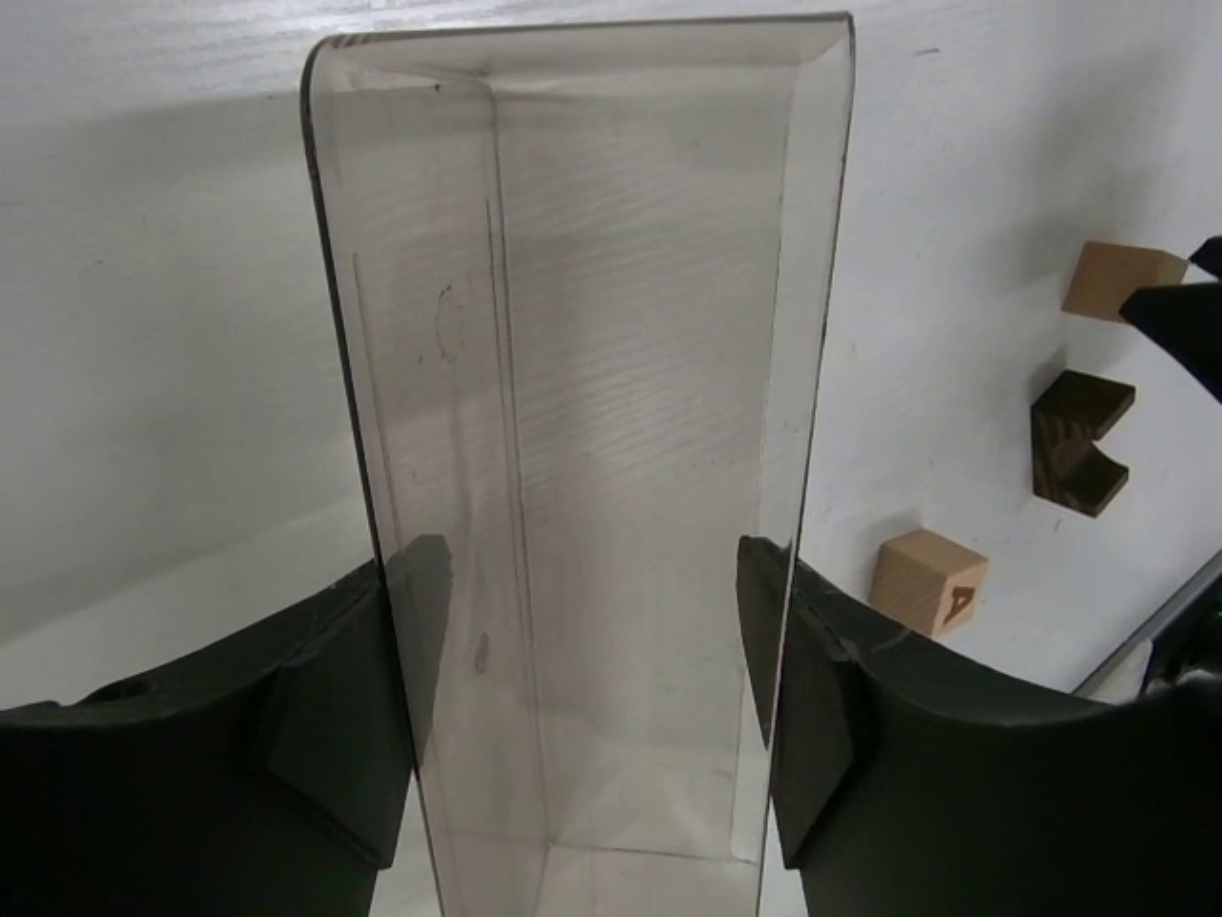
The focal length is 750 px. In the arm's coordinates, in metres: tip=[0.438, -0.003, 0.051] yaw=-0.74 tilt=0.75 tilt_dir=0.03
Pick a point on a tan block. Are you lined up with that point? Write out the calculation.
Tan block: pixel (1114, 272)
Spot straight below the gripper: (577, 543)
Error right in the image ≈ 0.273 m
Error up in the image ≈ 0.029 m
Image right, in the arm's axes = (cos(yaw), sin(yaw)) = (cos(-0.74), sin(-0.74)) = (0.738, -0.674)
Image up, in the arm's axes = (-sin(yaw), cos(yaw)) = (0.674, 0.738)
Move = error right × image right + error up × image up = 0.273 × (0.738, -0.674) + 0.029 × (0.674, 0.738) = (0.221, -0.163) m
New position = tip + move = (0.438, -0.003) + (0.221, -0.163) = (0.659, -0.166) m
Distance to move = √(0.221² + (-0.163)²) = 0.275 m
Lined up (within 0.02 m)? 0.275 ≥ 0.02, so no
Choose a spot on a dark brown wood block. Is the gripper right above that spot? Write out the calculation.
Dark brown wood block: pixel (1079, 405)
Spot straight below the gripper: (577, 543)
Error right in the image ≈ 0.272 m
Error up in the image ≈ -0.028 m (measured in the arm's xy plane; from this camera angle, the point appears above the landing spot)
Image right, in the arm's axes = (cos(yaw), sin(yaw)) = (cos(-0.74), sin(-0.74)) = (0.738, -0.674)
Image up, in the arm's axes = (-sin(yaw), cos(yaw)) = (0.674, 0.738)
Move = error right × image right + error up × image up = 0.272 × (0.738, -0.674) + (-0.028) × (0.674, 0.738) = (0.182, -0.204) m
New position = tip + move = (0.438, -0.003) + (0.182, -0.204) = (0.620, -0.207) m
Distance to move = √(0.182² + (-0.204)²) = 0.273 m
Lined up (within 0.02 m)? 0.273 ≥ 0.02, so no
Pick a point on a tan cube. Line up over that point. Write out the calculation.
Tan cube: pixel (927, 577)
Spot straight below the gripper: (577, 543)
Error right in the image ≈ 0.168 m
Error up in the image ≈ -0.077 m
Image right, in the arm's axes = (cos(yaw), sin(yaw)) = (cos(-0.74), sin(-0.74)) = (0.738, -0.674)
Image up, in the arm's axes = (-sin(yaw), cos(yaw)) = (0.674, 0.738)
Move = error right × image right + error up × image up = 0.168 × (0.738, -0.674) + (-0.077) × (0.674, 0.738) = (0.072, -0.170) m
New position = tip + move = (0.438, -0.003) + (0.072, -0.170) = (0.510, -0.173) m
Distance to move = √(0.072² + (-0.170)²) = 0.185 m
Already lined up (within 0.02 m)? 0.185 ≥ 0.02, so no
